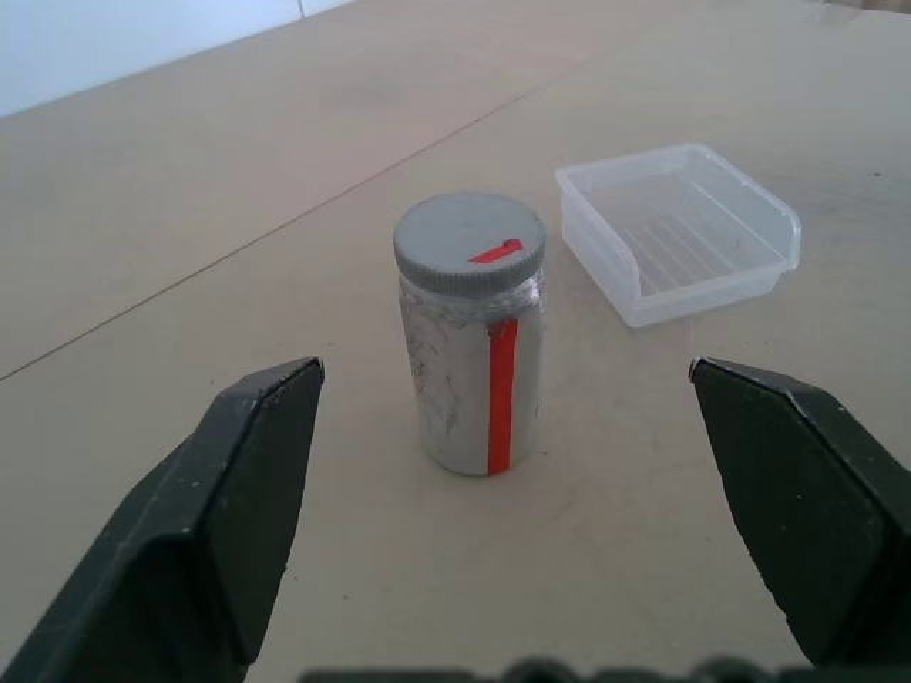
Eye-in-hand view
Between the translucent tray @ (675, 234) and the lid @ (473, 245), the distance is 21 cm.
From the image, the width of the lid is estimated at 5 cm.
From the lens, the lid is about 17 cm away.
